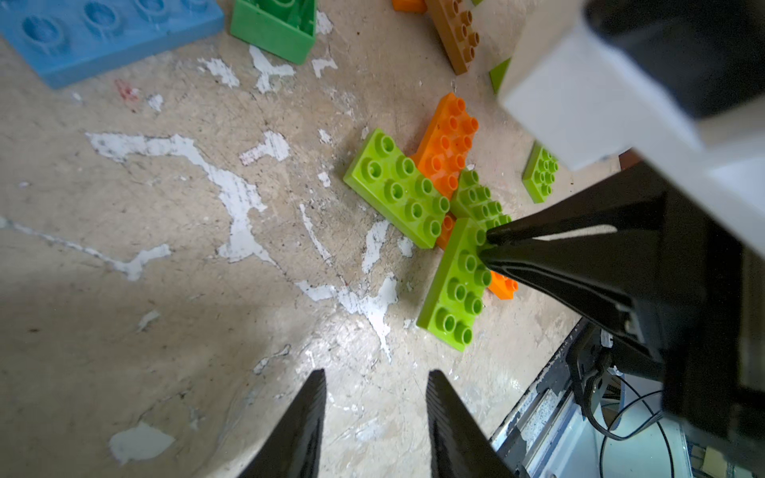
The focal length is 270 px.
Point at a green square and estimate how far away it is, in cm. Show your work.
Pixel: (383, 175)
Edges: (359, 152), (440, 224)
Size in pixels = √((440 − 359)² + (224 − 152)²) = 108 px
True size ≈ 5.8 cm
Depth = focal length × true size / size in pixels = 270 × 5.8 / 108 = 14.5 cm
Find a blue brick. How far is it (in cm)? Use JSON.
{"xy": [75, 40], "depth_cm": 8.4}
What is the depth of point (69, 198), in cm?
8.8
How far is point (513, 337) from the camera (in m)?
0.234
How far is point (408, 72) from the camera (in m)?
0.183
